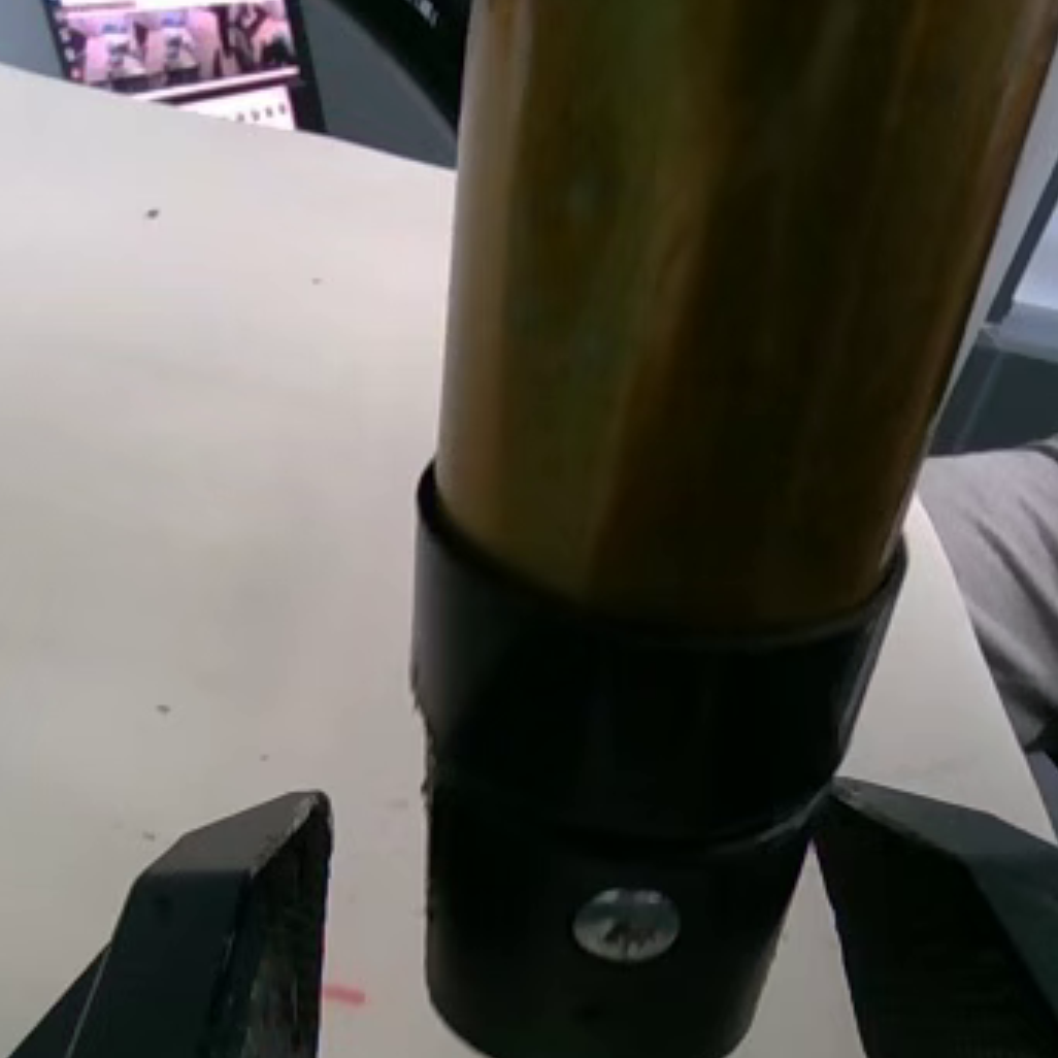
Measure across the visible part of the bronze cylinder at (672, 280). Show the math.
Real span: about 2.6 cm
Endpoints: (454, 265), (970, 302)
Span in the image = sqrt((970 - 454)^2 + (302 - 265)^2) = 517 px
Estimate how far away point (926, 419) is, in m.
0.07
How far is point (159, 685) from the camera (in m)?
0.24
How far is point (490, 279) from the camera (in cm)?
6.3
